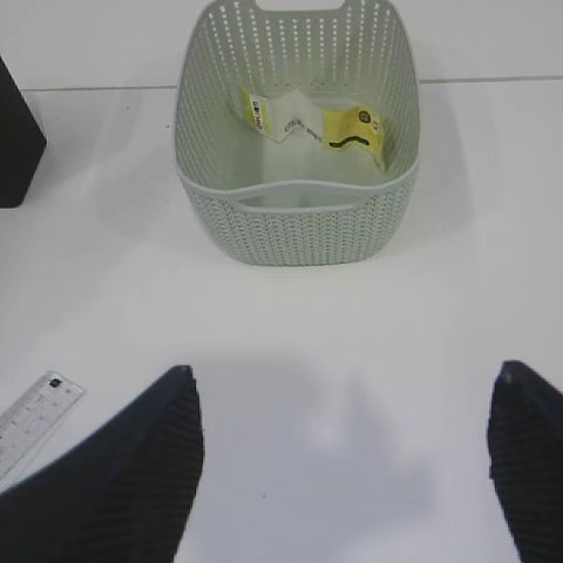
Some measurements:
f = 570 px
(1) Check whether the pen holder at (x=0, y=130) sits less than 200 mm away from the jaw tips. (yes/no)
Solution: No.
